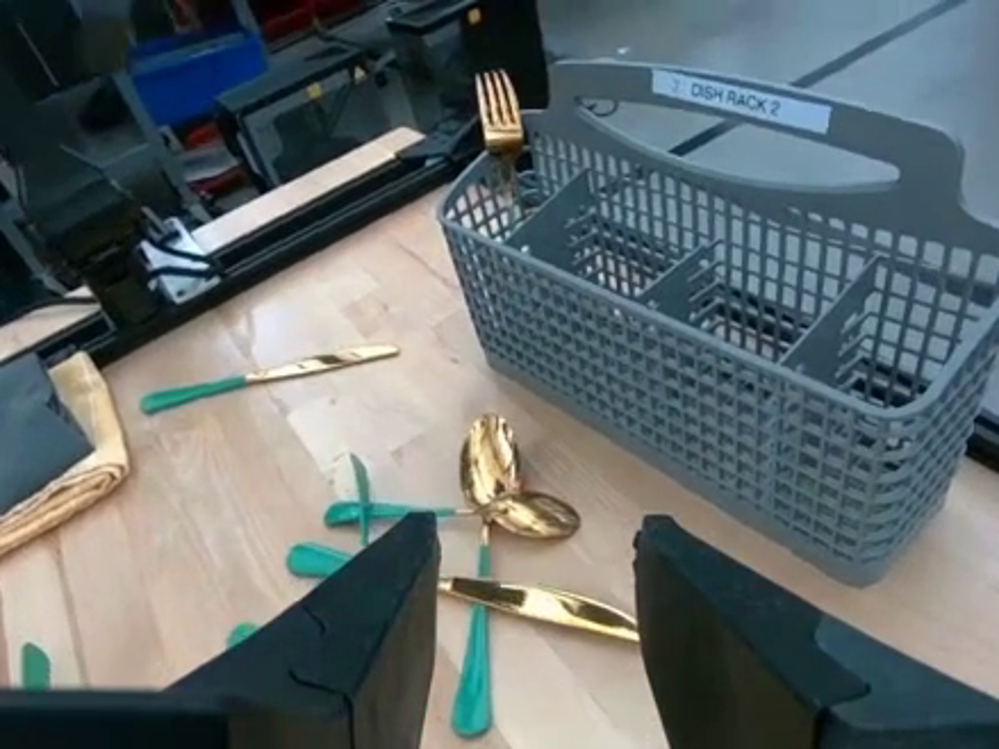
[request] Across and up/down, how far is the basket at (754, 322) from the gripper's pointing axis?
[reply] 16.1 cm to the right / 4.9 cm down.
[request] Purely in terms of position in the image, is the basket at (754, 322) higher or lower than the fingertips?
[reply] Higher.
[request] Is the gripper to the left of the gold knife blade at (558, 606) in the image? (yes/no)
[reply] Yes.
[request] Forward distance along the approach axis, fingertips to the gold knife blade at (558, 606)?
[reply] 24.9 cm.
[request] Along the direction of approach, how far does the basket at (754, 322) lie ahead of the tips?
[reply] 34.0 cm.
